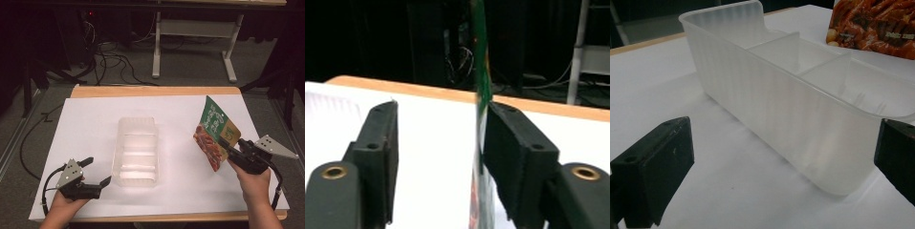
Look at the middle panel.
Subtracting the depth of the spot at column 313, row 113 from that of the spot at column 514, row 40 gives 1.32 metres.
In this image, the depth of the spot at column 570, row 102 is roughly 1.73 metres.
The camera sees the spot at column 348, row 59 at a depth of 1.52 metres.
Taking depth into account, the spot at column 380, row 140 and the spot at column 601, row 116 are 0.44 metres apart.
The distance from the camera to the spot at column 601, row 116 is 0.46 metres.
